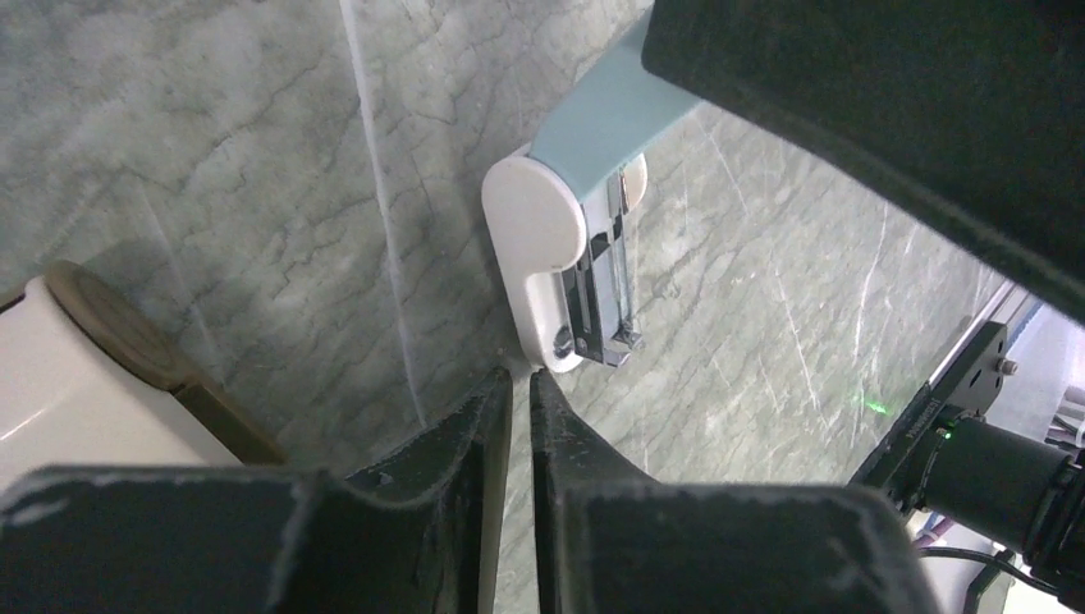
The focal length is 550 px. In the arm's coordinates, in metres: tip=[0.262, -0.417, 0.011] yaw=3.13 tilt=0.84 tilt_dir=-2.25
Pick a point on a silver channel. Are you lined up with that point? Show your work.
Silver channel: pixel (604, 301)
Going straight down, the gripper lands at: (508, 369)
Error right in the picture ≈ 0.011 m
Error up in the picture ≈ 0.023 m
Picture right, in the arm's axes = (cos(yaw), sin(yaw)) = (cos(3.13), sin(3.13)) = (-1.000, 0.012)
Picture up, in the arm's axes = (-sin(yaw), cos(yaw)) = (-0.012, -1.000)
Move = error right * picture right + error up * picture up = 0.011 * (-1.000, 0.012) + 0.023 * (-0.012, -1.000) = (-0.011, -0.023) m
Target = tip + move = (0.262, -0.417) + (-0.011, -0.023) = (0.251, -0.440) m
Length of the move = sqrt((-0.011)^2 + (-0.023)^2) = 0.025 m
Lined up (within 0.02 m)? 0.025 >= 0.02, so no
